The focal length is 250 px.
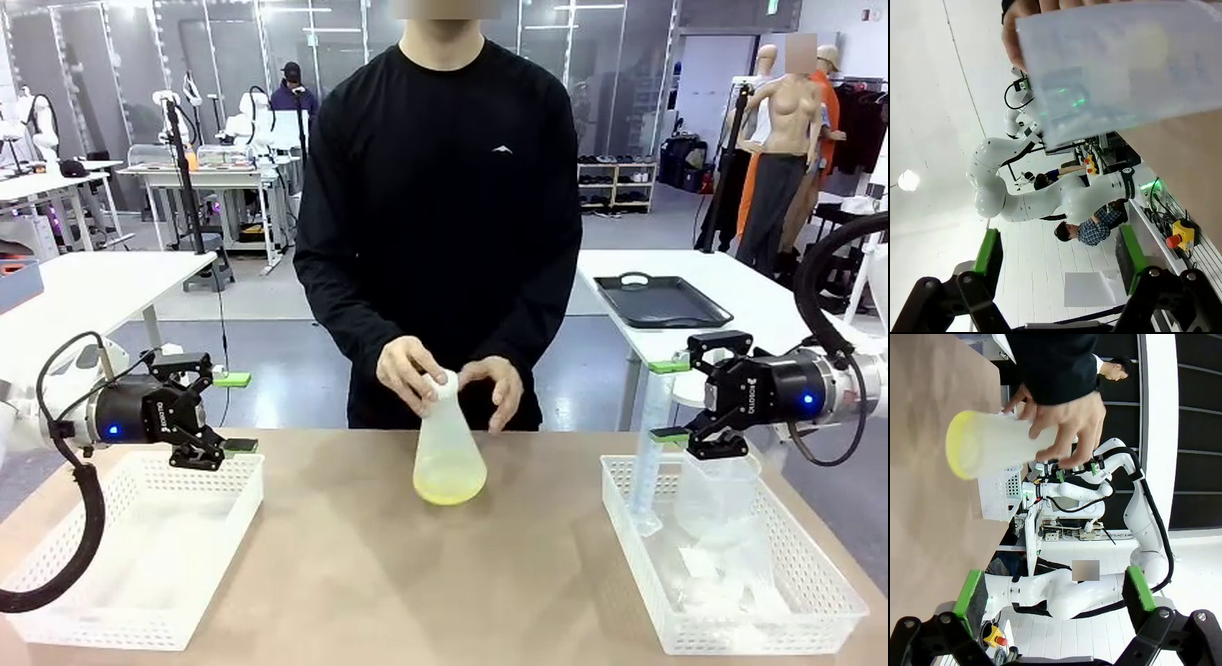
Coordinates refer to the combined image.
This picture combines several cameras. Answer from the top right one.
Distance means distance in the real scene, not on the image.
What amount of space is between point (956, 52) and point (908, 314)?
4.39 m

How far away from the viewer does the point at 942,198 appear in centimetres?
450.4

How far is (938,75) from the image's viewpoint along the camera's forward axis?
3752 mm

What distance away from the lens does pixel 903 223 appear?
12.881ft

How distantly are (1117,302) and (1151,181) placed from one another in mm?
718

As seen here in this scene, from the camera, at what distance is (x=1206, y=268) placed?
650 mm

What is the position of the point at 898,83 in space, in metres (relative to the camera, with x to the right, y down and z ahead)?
(-2.712, -1.442, 3.571)

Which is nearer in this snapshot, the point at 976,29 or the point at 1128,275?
the point at 1128,275

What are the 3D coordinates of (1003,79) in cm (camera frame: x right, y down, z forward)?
(-91.1, -151.1, 412.5)

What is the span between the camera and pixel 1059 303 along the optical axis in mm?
2351

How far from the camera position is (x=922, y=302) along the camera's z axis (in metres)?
0.09

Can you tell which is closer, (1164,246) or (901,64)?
(1164,246)

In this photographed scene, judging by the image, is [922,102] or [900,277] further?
[922,102]

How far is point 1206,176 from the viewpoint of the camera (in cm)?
38.5

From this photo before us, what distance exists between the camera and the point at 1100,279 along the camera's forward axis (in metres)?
1.46

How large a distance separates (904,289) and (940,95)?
3145 mm

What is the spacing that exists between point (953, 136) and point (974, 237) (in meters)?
1.94

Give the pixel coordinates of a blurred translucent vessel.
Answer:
[1144, 63]
